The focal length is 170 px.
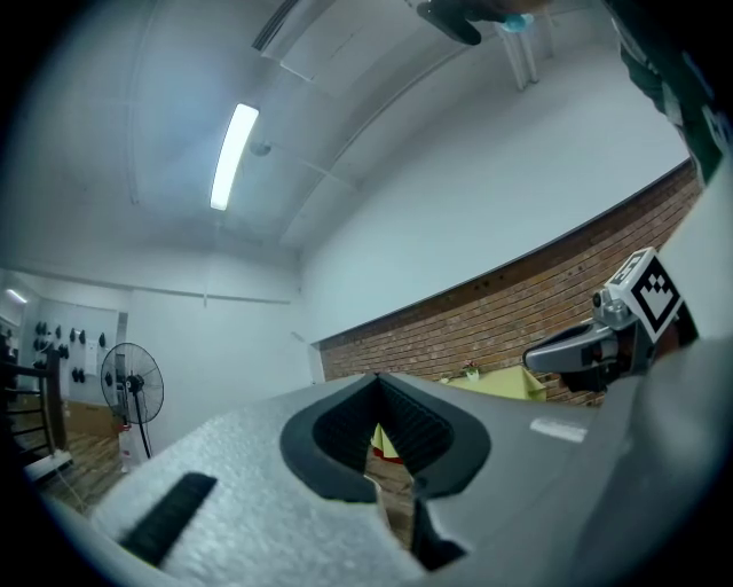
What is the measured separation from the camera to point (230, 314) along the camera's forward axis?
6.195ft

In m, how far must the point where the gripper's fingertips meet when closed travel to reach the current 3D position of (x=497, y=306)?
1.31

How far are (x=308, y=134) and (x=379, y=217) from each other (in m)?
1.21

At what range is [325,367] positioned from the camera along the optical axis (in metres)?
2.36

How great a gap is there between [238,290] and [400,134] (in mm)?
2808

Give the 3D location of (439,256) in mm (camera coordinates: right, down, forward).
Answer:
(522, -268, 1285)

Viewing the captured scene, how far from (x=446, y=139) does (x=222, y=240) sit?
3.13 m

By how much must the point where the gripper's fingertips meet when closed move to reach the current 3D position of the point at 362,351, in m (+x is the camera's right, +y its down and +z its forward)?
(-0.117, 0.638, 1.792)

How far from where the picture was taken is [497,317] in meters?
1.06

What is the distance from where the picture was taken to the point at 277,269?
2603 mm

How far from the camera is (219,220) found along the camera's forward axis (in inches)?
71.53

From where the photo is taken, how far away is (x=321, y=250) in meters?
2.46

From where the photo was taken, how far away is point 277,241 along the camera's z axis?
2.66m

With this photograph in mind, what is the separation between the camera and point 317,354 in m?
2.46

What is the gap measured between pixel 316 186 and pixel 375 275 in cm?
138.2

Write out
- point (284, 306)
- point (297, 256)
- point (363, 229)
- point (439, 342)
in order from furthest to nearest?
point (297, 256), point (284, 306), point (363, 229), point (439, 342)

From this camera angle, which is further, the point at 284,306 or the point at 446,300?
the point at 284,306

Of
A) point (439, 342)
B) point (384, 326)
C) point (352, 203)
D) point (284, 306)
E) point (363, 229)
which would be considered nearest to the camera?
point (439, 342)

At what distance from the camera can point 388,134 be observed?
1.50 metres

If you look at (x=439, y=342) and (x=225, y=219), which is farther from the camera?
(x=225, y=219)

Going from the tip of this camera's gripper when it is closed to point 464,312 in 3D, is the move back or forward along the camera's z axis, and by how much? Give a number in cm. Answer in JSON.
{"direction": "forward", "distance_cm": 112.6}

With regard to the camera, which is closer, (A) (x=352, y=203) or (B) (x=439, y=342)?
(B) (x=439, y=342)

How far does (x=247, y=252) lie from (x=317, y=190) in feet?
4.75

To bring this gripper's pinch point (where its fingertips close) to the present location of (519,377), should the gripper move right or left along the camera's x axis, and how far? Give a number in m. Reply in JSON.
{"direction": "right", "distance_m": 0.852}

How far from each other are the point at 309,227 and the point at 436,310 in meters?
2.23

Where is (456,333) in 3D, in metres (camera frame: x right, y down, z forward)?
(0.658, 0.331, 1.254)

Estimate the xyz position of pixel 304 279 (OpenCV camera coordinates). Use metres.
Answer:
(-1.121, -0.190, 2.739)
